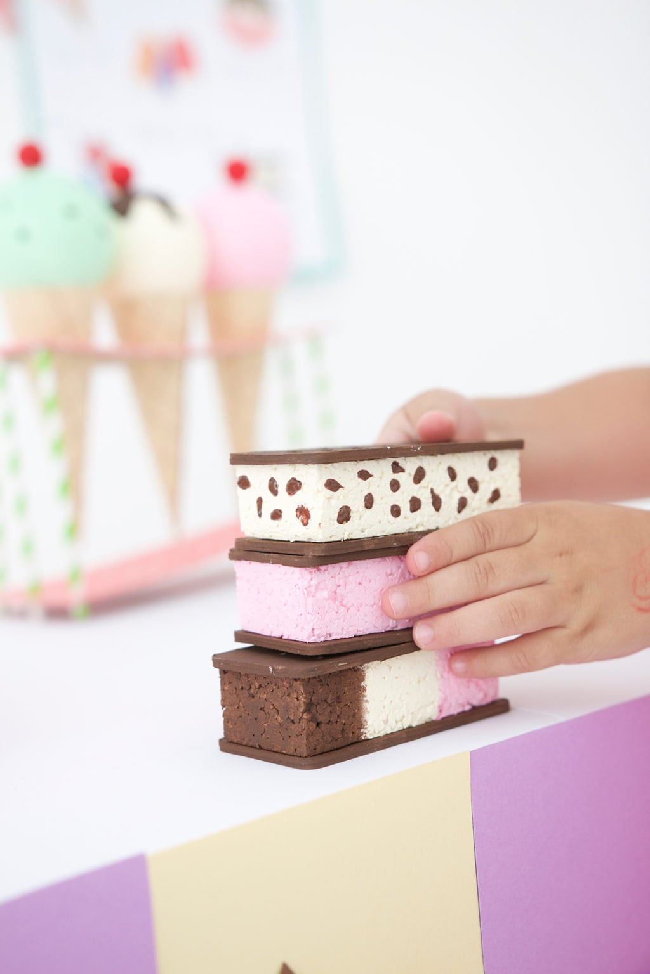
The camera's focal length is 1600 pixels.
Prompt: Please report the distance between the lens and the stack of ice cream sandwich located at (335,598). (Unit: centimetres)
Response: 53.2

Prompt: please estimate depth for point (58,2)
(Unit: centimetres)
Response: 144.1

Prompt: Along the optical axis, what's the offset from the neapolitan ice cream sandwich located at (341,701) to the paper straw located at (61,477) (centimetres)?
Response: 44.2

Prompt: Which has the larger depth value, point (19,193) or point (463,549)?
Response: point (19,193)

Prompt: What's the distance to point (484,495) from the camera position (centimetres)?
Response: 57.6

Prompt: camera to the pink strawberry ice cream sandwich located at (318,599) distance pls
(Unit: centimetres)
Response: 52.7

